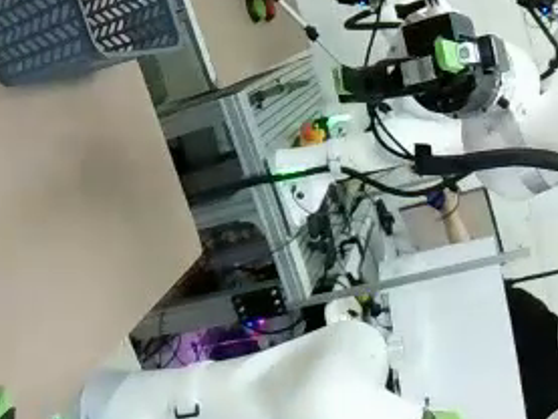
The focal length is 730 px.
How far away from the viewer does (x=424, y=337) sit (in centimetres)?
190.0

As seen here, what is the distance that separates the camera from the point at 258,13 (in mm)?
1614

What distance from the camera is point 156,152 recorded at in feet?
3.307

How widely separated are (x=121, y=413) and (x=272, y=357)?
20.9 cm

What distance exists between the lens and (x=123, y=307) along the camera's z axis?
0.831 metres

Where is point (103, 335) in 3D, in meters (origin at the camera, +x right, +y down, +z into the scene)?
(-0.192, 0.139, 0.782)

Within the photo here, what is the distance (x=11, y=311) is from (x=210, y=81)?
30.29 inches

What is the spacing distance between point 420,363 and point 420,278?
223 mm

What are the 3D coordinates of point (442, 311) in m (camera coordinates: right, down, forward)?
(0.438, 0.266, 1.905)

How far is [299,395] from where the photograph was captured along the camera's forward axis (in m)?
0.805

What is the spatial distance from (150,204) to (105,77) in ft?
0.582

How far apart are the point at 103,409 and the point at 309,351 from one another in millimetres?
275

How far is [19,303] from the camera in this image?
66.0 cm

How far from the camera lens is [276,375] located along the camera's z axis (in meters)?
0.855

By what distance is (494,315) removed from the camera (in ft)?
6.063

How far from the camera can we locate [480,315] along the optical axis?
1863 mm

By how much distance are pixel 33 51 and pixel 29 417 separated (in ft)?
1.171

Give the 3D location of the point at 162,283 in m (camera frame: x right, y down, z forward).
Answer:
(-0.150, 0.095, 0.934)
